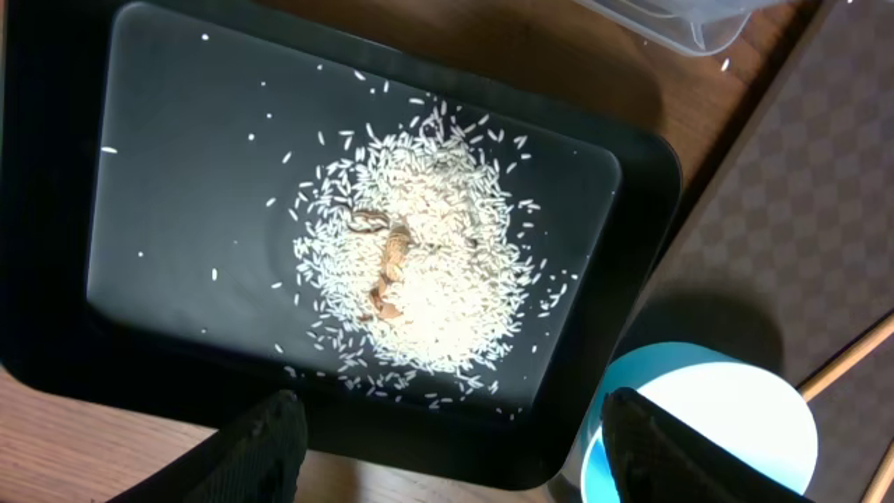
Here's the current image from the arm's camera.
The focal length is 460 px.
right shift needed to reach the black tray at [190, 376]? no
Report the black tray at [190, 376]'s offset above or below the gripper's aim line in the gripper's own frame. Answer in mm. Shift 91mm down.
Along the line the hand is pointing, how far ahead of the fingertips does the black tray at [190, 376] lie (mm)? 114mm or so.
